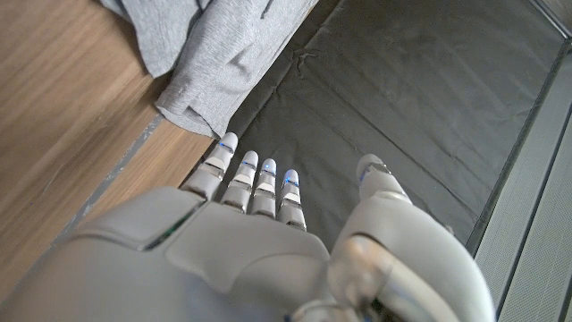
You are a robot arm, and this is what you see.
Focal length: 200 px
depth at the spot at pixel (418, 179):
59.0 cm
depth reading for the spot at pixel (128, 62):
16.6 cm
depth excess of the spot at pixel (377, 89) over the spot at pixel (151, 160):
29.3 cm
